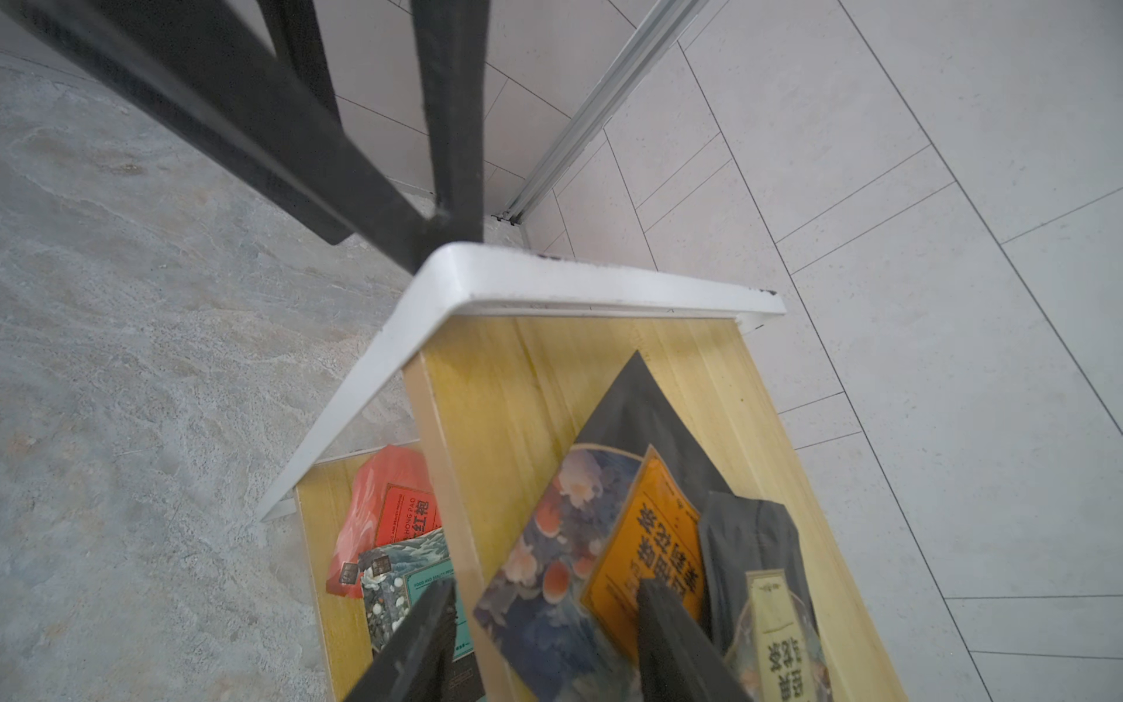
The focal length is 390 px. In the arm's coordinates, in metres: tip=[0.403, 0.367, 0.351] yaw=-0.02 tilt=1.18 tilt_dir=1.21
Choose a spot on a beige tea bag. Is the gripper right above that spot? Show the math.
Beige tea bag: pixel (782, 631)
Going straight down, the gripper lands at: (546, 597)
Error right in the image ~ 0.078 m
Error up in the image ~ -0.004 m
Image right, in the arm's axes = (cos(yaw), sin(yaw)) = (cos(-0.02), sin(-0.02)) = (1.000, -0.020)
Image up, in the arm's axes = (-sin(yaw), cos(yaw)) = (0.020, 1.000)
Move = error right * image right + error up * image up = 0.078 * (1.000, -0.020) + (-0.004) * (0.020, 1.000) = (0.078, -0.006) m
Target = tip + move = (0.403, 0.367) + (0.078, -0.006) = (0.481, 0.361) m
Length of the move = sqrt(0.078**2 + (-0.006)**2) = 0.078 m
Lined up (within 0.02 m)? 0.078 >= 0.02, so no
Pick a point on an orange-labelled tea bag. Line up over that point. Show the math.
Orange-labelled tea bag: pixel (613, 546)
Going straight down, the gripper lands at: (546, 597)
Error right in the image ~ 0.006 m
Error up in the image ~ 0.009 m
Image right, in the arm's axes = (cos(yaw), sin(yaw)) = (cos(-0.02), sin(-0.02)) = (1.000, -0.020)
Image up, in the arm's axes = (-sin(yaw), cos(yaw)) = (0.020, 1.000)
Move = error right * image right + error up * image up = 0.006 * (1.000, -0.020) + 0.009 * (0.020, 1.000) = (0.006, 0.009) m
Target = tip + move = (0.403, 0.367) + (0.006, 0.009) = (0.409, 0.376) m
Length of the move = sqrt(0.006**2 + 0.009**2) = 0.011 m
Lined up to begin with (within 0.02 m)? 0.011 < 0.02, so yes
